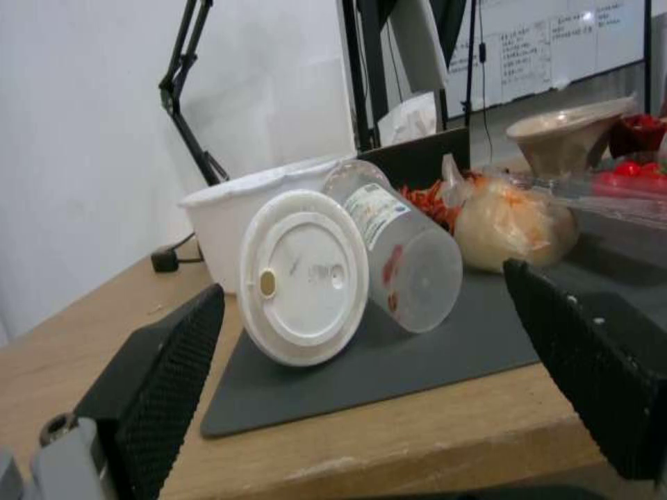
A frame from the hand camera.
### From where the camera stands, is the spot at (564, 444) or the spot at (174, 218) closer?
the spot at (564, 444)

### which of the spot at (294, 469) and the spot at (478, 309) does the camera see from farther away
the spot at (478, 309)

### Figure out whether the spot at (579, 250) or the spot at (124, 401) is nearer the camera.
the spot at (124, 401)

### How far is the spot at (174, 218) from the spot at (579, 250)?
78.2cm

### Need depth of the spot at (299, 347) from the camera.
21.7cm

